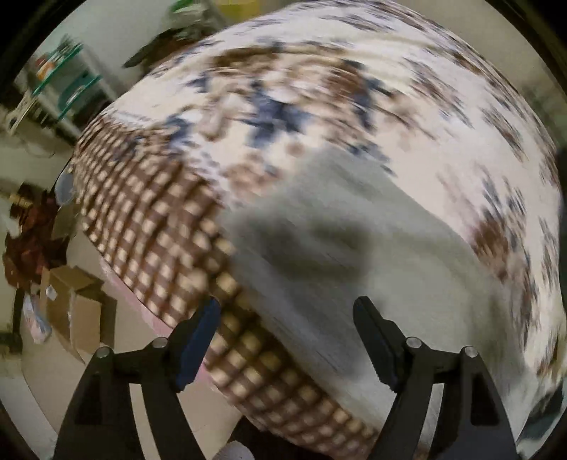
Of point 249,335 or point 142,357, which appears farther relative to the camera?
point 249,335

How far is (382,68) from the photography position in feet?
1.044

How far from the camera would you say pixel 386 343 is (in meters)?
0.074

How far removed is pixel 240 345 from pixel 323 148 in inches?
10.47

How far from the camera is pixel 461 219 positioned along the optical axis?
258 millimetres

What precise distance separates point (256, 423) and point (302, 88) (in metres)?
0.511

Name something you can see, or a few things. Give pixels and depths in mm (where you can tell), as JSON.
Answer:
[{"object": "shelf rack", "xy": [63, 85]}, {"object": "grey fluffy pants", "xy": [372, 254]}, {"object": "floral blanket", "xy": [319, 88], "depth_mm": 298}]

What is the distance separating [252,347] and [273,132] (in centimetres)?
27.5

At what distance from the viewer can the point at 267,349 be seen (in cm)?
21.2

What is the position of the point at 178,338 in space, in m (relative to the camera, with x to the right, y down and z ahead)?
(-0.044, 0.041, 0.075)

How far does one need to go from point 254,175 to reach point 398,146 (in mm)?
223

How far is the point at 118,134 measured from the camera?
0.290m

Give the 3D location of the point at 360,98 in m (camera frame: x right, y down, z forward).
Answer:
(0.128, -0.242, 0.297)

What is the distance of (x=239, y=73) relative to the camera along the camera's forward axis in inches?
12.62

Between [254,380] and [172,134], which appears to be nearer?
[254,380]

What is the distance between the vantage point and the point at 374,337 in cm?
8.5

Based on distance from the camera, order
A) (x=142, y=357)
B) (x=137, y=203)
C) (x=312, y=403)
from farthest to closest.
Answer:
(x=137, y=203), (x=312, y=403), (x=142, y=357)

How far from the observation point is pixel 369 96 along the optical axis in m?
0.300
